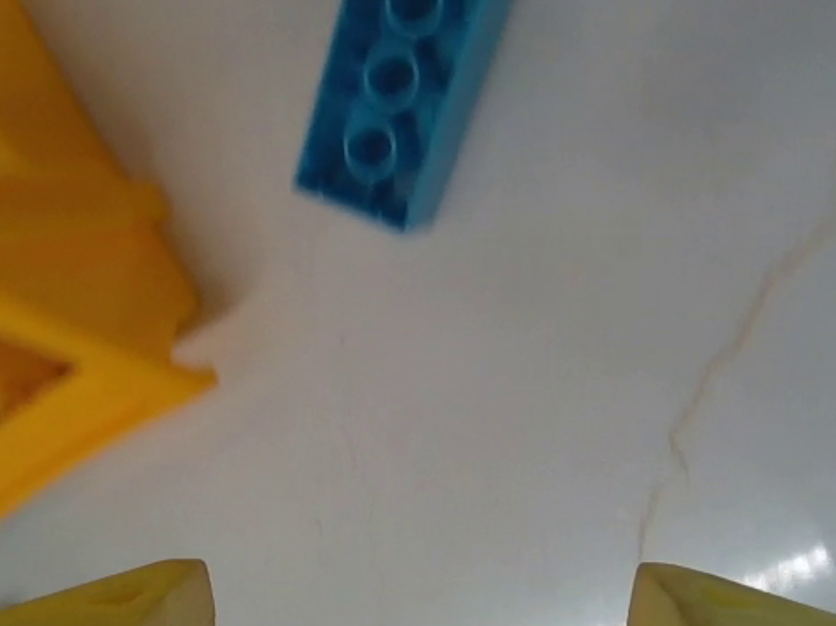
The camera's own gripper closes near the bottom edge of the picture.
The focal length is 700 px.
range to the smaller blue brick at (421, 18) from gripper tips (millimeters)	118
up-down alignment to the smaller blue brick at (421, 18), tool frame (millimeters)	up by 68
